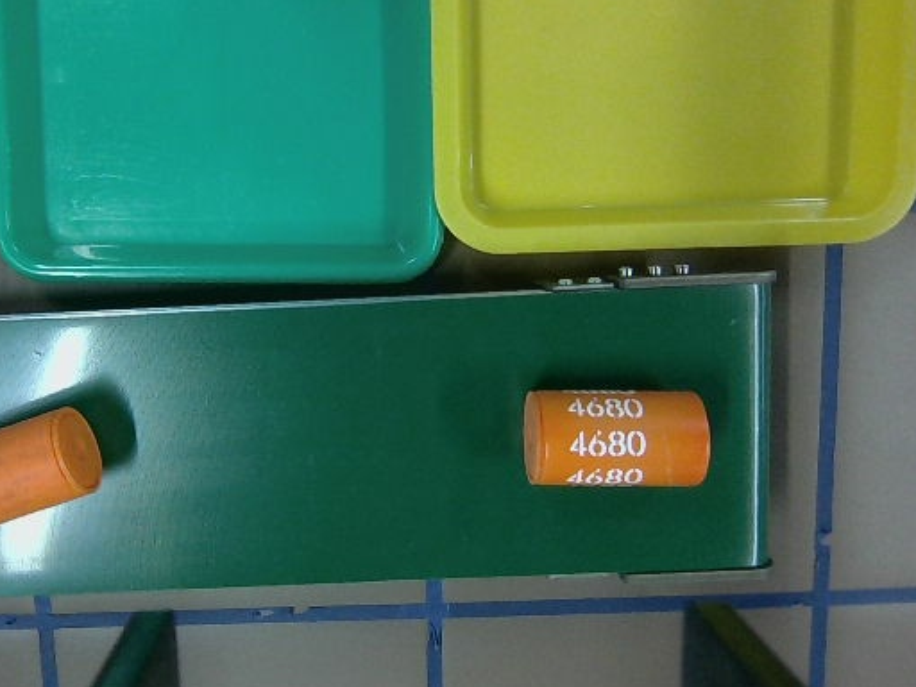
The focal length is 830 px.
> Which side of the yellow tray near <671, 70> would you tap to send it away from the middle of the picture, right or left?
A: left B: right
A
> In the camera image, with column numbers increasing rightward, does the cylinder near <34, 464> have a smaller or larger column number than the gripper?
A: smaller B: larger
A
